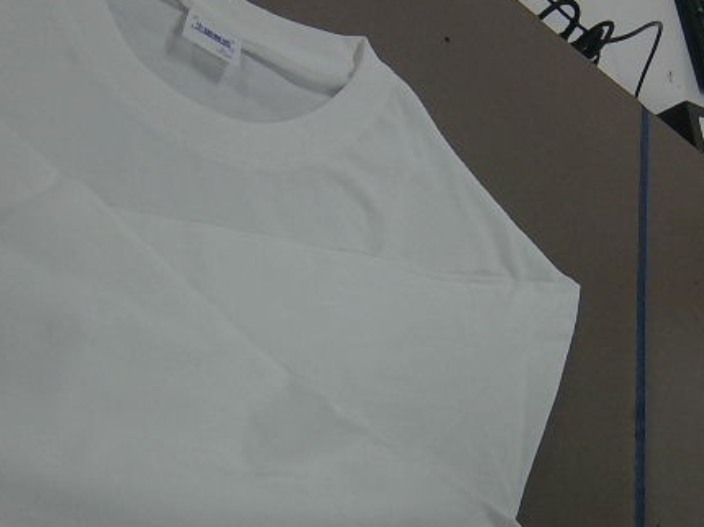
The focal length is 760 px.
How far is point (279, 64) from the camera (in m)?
0.40
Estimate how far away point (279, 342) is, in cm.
36.0
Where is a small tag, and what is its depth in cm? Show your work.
Location: (202, 30)
Edge pixels: (185, 22), (239, 53)
Span in pixels = √((239 - 185)² + (53 - 22)²) = 62 px
Physical span ≈ 3.0 cm
Distance from the camera = focal length · physical span / span in pixels = 760 · 3.0 / 62 = 36.8 cm
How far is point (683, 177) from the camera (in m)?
0.65
